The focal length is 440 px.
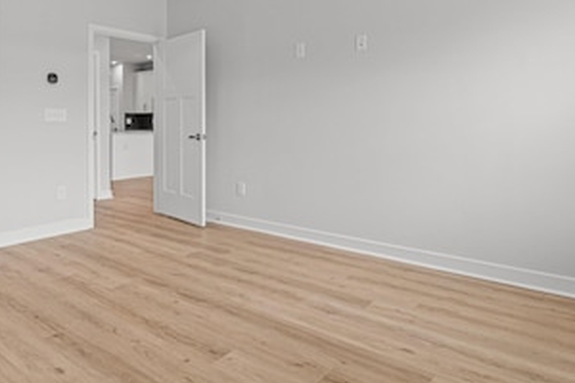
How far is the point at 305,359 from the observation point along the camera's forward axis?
2164 millimetres

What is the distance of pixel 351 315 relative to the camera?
8.69 feet

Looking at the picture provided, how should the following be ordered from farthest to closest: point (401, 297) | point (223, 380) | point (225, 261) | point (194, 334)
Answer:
point (225, 261) → point (401, 297) → point (194, 334) → point (223, 380)

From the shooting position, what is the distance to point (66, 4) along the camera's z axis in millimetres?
3732

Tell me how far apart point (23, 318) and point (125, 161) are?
18.5 feet

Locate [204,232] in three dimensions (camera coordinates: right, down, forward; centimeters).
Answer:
(-86, 37, 432)

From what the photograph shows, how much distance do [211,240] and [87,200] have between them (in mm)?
1341

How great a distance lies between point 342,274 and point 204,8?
122 inches

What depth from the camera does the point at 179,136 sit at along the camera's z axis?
4692 millimetres

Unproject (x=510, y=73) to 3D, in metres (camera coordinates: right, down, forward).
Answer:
(1.40, -0.80, 3.05)

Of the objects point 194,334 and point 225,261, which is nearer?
point 194,334

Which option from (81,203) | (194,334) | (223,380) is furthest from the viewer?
(81,203)

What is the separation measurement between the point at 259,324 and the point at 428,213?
1.63 meters

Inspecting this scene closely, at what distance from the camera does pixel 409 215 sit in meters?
3.55

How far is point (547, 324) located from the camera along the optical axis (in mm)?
2676

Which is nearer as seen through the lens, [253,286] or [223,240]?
[253,286]

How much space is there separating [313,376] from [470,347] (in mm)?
825

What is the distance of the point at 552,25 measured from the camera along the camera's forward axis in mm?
2887

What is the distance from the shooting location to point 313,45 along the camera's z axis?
383 cm

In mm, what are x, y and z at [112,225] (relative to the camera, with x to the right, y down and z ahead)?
(-1864, 329, 4456)

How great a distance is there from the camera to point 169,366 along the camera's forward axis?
6.57 ft

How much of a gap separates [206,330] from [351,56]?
95.7 inches

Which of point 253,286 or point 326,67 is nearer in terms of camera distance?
point 253,286
